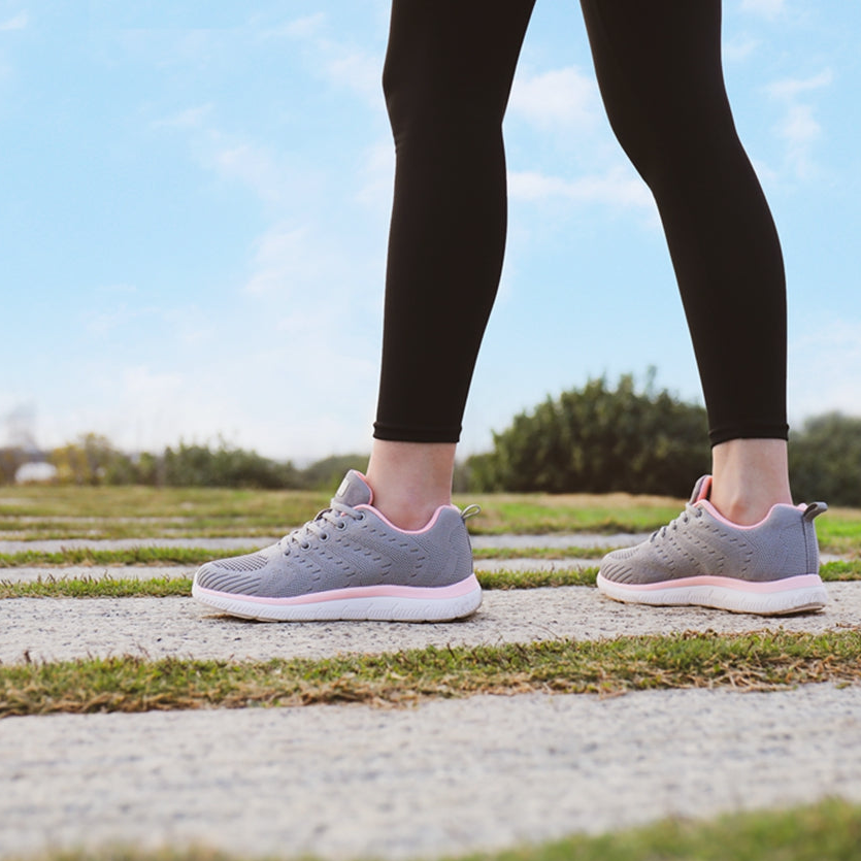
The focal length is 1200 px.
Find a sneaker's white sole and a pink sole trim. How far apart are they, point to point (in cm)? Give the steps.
Sneaker's white sole: pixel (355, 603), depth ≈ 110.4 cm
Pink sole trim: pixel (359, 594), depth ≈ 111.0 cm
Gap across the image ≈ 0.9 cm
Depth gap = 111.0 - 110.4 = 0.6 cm
Straight-line distance = sqrt(gap across the image^2 + depth gap^2) = sqrt(0.9^2 + 0.6^2) = 1.1 cm
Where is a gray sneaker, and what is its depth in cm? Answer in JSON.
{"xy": [352, 569], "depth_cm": 111.1}
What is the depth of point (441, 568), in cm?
111.7
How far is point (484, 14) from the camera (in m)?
1.107
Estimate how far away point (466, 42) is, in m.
1.112
